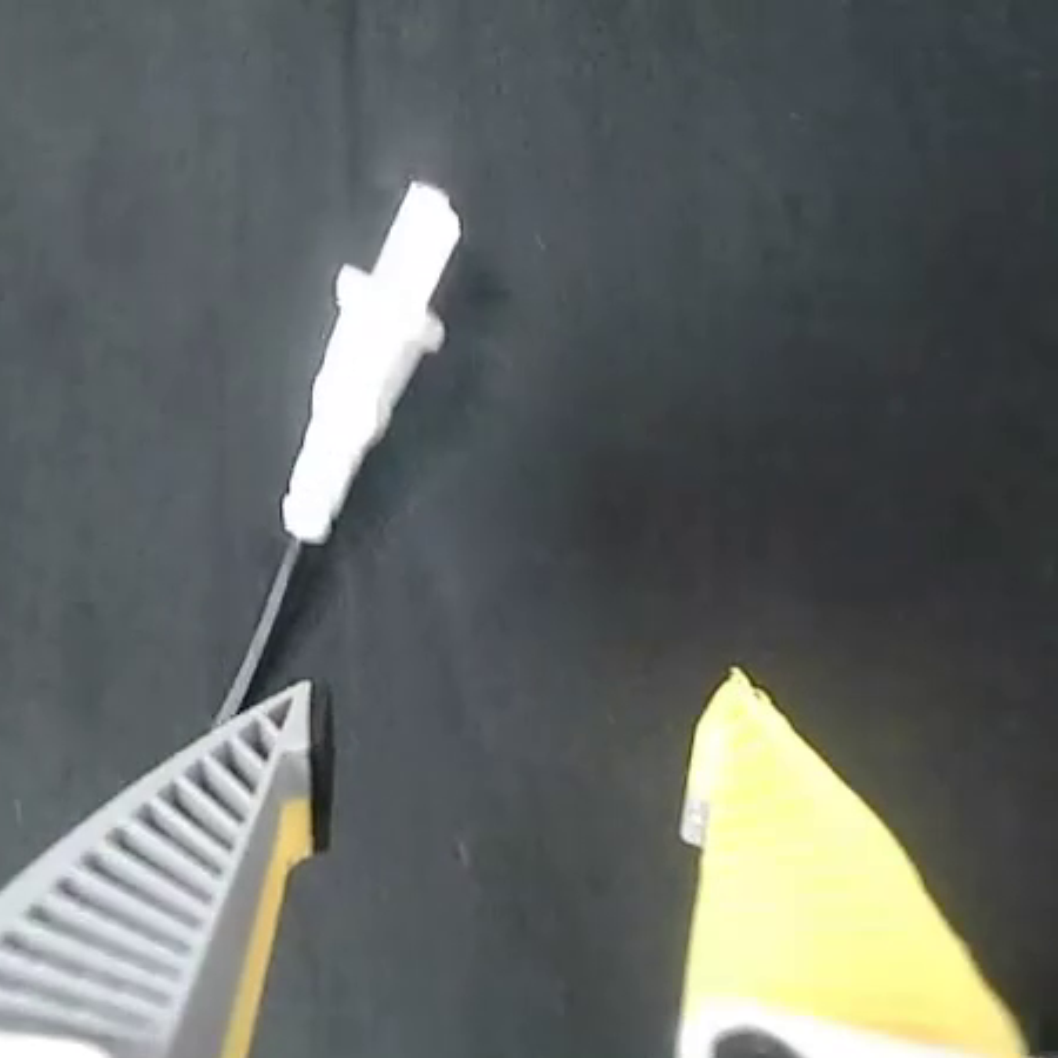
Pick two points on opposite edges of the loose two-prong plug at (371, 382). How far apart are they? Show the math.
True span ≈ 5.2 cm
Endpoints: (342, 507), (420, 182)
Span in pixels = √((420 − 342)² + (507 − 182)²) = 334 px
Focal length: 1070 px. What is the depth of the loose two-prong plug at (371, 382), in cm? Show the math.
Distance = focal length × true span ÷ span in pixels = 1070 × 5.2 ÷ 334 = 16.7 cm
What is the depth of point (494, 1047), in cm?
17.7
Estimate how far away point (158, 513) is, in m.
0.18
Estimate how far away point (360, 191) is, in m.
0.17
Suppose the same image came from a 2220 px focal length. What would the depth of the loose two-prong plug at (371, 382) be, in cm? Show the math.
Distance = focal length × true span ÷ span in pixels = 2220 × 5.2 ÷ 334 = 34.6 cm
